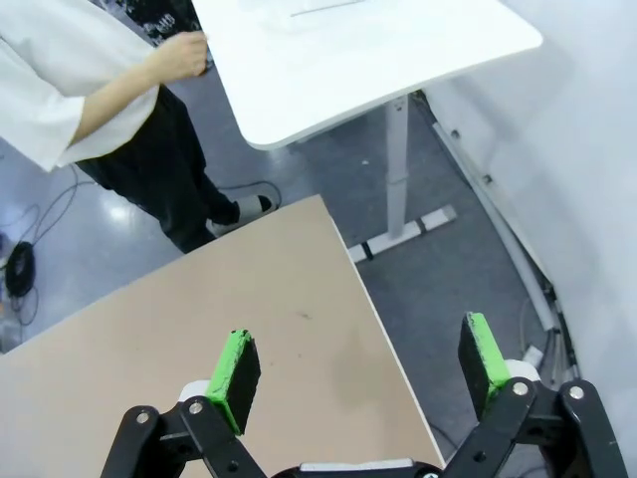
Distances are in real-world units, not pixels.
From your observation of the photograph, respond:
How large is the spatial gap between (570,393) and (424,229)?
1358mm

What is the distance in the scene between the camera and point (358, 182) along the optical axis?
1.551 meters

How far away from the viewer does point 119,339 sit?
421mm

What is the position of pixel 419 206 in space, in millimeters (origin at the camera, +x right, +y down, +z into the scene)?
(419, -165, 1449)

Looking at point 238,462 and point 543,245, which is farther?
point 543,245

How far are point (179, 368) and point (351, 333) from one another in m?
0.212

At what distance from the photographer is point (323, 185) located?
156.3 centimetres

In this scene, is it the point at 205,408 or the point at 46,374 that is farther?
the point at 46,374

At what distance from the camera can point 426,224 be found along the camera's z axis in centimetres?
139.0

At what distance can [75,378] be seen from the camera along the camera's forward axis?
15.77 inches

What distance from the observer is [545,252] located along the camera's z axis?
105.7 centimetres

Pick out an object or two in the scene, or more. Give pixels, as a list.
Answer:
- white wall (577, 150)

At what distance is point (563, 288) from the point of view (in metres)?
1.013

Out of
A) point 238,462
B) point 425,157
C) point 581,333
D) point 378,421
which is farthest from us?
point 425,157

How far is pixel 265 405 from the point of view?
0.365 metres

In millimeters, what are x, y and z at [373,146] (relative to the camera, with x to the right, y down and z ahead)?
(257, -467, 1629)

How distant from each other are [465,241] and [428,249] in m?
0.160

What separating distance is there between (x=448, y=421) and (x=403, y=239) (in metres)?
0.709
